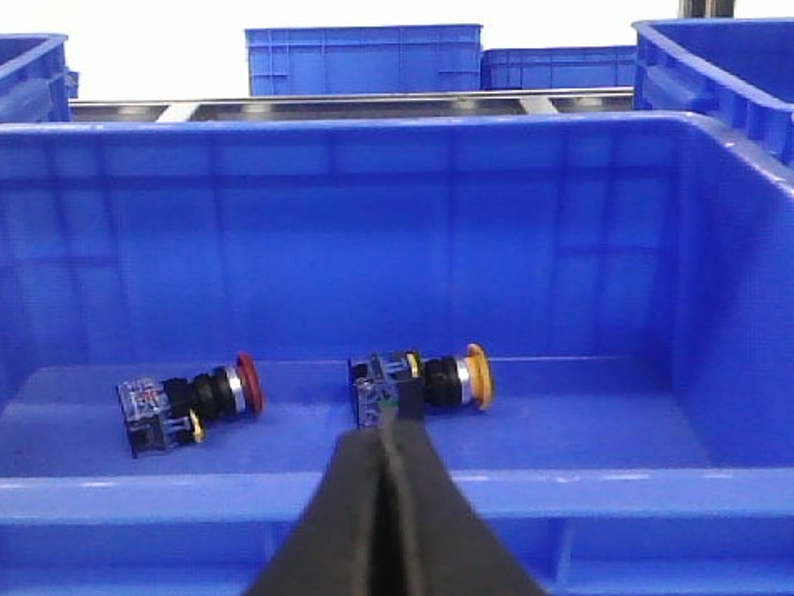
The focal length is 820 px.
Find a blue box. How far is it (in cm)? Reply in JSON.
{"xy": [581, 231], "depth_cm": 49.5}
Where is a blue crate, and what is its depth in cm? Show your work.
Location: (362, 57)
Opposite edges: (249, 62), (480, 57)
Size in pixels = √((480 − 249)² + (62 − 57)²) = 231 px
Physical size ≈ 42.3 cm
Depth = focal length × physical size / size in pixels = 820 × 42.3 / 231 = 150.2 cm
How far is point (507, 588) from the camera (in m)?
0.074
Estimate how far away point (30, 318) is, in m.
0.515
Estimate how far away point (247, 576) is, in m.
0.199
